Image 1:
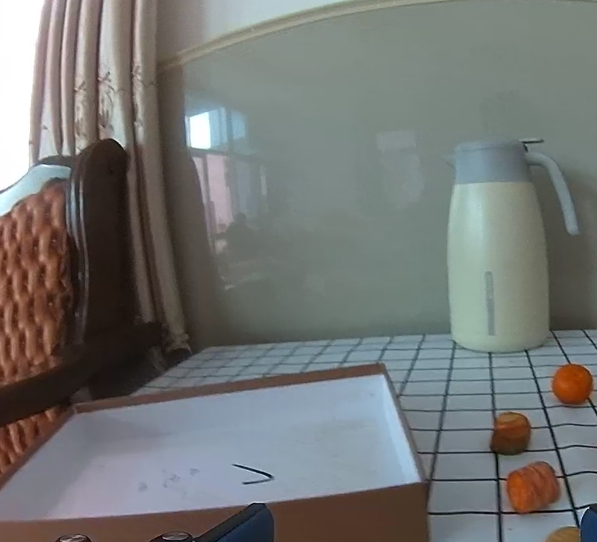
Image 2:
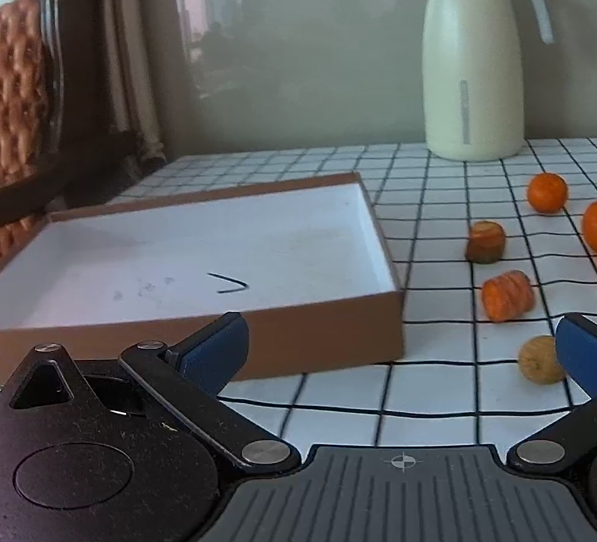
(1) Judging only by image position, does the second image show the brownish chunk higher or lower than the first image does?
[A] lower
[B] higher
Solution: B
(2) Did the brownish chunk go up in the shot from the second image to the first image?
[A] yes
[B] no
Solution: B
